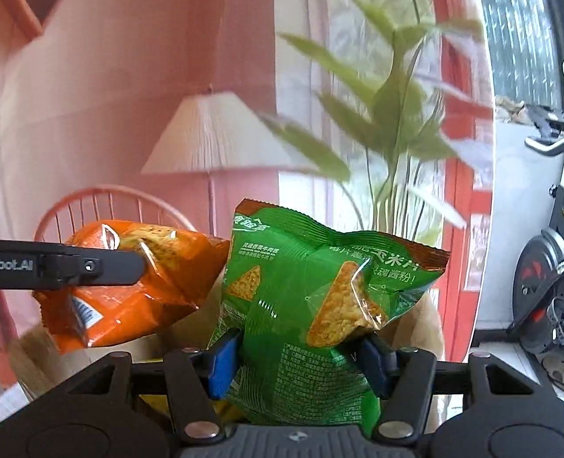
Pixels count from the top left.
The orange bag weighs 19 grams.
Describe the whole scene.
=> Two black gripper fingers with blue pads hold a shiny green snack bag above an open cardboard box. An orange bag is to its left, next to a dark bar with white lettering. Behind them are a lamp, a red rounded chair back, pinkish walls and a tall green plant.
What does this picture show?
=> A black gripper is holding a green snack bag, with an orange bag beside it and a lamp and a leafy plant behind.
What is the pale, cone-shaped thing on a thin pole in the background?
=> It is a lampshade on a lamp.
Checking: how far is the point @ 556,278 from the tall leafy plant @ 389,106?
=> 897 mm
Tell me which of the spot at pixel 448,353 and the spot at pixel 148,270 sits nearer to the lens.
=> The spot at pixel 148,270
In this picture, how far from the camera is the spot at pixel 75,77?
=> 452 mm
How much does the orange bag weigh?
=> The orange bag weighs 19 grams.
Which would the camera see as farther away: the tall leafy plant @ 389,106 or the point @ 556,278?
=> The point @ 556,278
